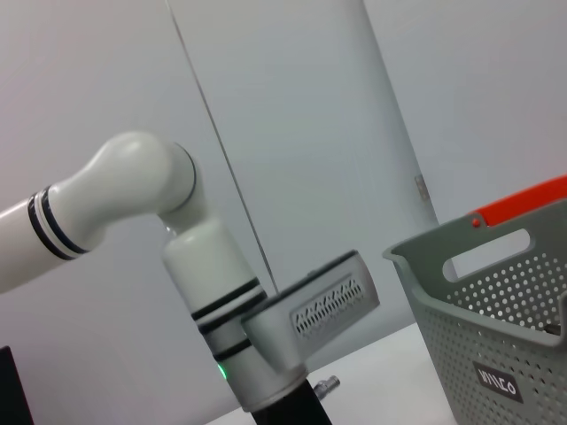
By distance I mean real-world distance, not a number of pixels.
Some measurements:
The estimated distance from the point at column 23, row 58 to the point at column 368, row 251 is twenty-four inches.
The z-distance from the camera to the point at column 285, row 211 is thirty-five inches.
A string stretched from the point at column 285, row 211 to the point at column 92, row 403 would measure sixteen inches.
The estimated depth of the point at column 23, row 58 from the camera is thirty-one inches.
